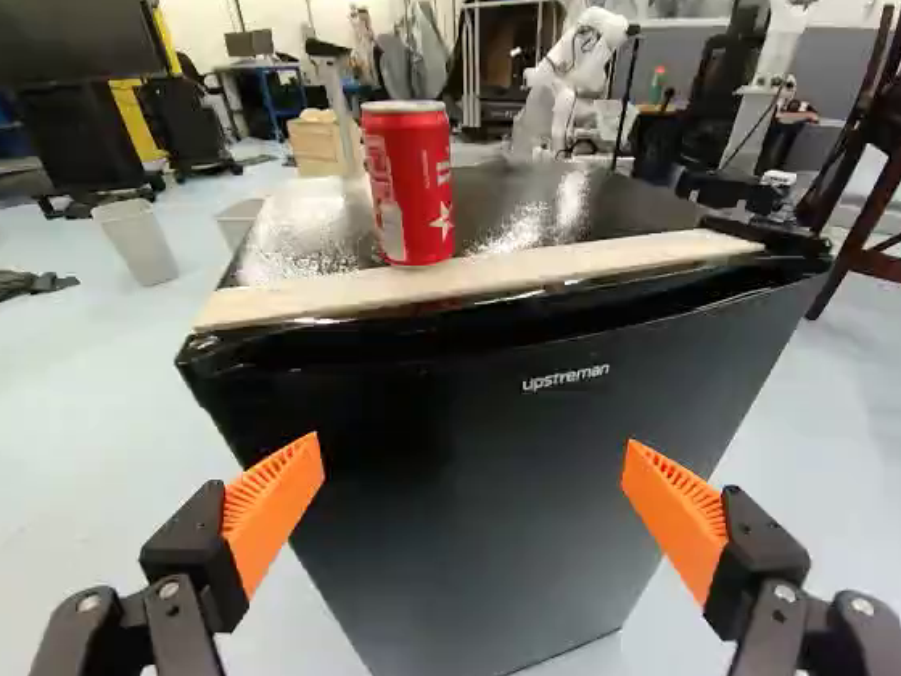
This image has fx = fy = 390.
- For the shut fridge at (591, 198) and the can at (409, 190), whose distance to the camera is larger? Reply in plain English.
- Between the shut fridge at (591, 198) and the can at (409, 190), the more distant from the lens is the shut fridge.
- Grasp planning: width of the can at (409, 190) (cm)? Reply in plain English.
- Measured across, the can at (409, 190) comes to 5.4cm.
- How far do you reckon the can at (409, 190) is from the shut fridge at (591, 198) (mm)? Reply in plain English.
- Between the can at (409, 190) and the shut fridge at (591, 198), the distance is 266mm.
